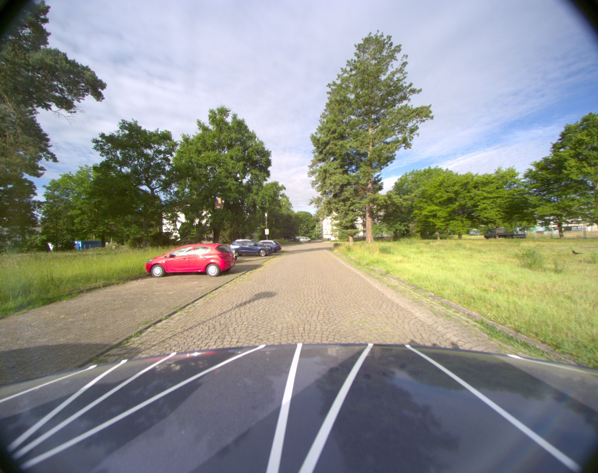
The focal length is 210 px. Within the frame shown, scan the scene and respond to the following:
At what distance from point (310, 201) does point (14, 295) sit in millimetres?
32956

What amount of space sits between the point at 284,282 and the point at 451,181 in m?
36.1

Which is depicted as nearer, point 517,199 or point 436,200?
point 517,199

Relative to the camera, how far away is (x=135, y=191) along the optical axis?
24767 mm

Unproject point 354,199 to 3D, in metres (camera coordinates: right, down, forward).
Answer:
(8.05, -5.79, 30.96)

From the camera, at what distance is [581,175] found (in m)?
17.0

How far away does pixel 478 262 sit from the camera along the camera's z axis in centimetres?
1101

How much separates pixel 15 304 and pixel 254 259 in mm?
13066

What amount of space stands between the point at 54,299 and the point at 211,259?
465cm

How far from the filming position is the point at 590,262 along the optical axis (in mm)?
8602

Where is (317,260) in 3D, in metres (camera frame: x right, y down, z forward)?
(1.22, 1.55, 15.18)

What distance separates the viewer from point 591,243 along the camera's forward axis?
17.4 m

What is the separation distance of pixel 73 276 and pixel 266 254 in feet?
42.4

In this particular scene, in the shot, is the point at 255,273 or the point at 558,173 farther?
the point at 558,173

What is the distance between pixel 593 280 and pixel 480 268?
2893 mm

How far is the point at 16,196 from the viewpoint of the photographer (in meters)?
35.0

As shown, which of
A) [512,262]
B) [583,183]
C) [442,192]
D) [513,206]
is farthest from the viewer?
[442,192]

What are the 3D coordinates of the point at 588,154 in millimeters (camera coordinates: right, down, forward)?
(23451, -6860, 17091)

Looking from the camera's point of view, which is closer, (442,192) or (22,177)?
(22,177)

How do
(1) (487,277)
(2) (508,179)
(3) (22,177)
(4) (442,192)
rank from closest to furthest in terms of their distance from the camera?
(1) (487,277) → (3) (22,177) → (2) (508,179) → (4) (442,192)

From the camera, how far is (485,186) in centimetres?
3103

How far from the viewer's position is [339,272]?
32.7ft

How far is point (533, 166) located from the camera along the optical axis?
2279cm
